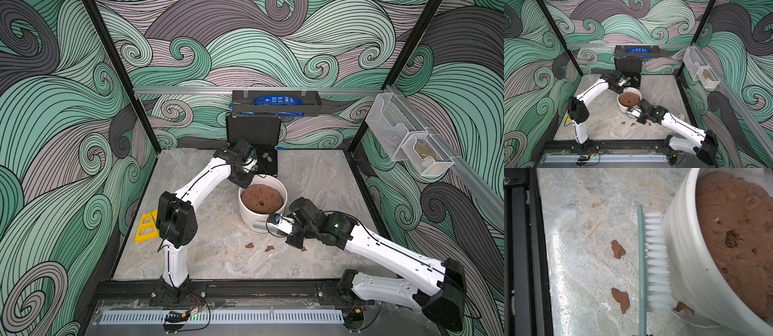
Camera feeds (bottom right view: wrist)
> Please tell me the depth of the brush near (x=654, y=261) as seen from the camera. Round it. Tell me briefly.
10 cm.
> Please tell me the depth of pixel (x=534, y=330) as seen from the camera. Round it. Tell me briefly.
22 cm.
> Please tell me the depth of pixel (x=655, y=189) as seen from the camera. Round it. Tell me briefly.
27 cm.
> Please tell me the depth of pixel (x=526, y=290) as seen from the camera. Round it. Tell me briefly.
23 cm.
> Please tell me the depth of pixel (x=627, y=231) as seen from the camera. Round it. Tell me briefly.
26 cm.
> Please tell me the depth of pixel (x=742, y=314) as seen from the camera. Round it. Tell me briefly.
9 cm.
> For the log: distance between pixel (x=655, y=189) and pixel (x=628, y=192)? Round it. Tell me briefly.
About 6 cm, straight-line.
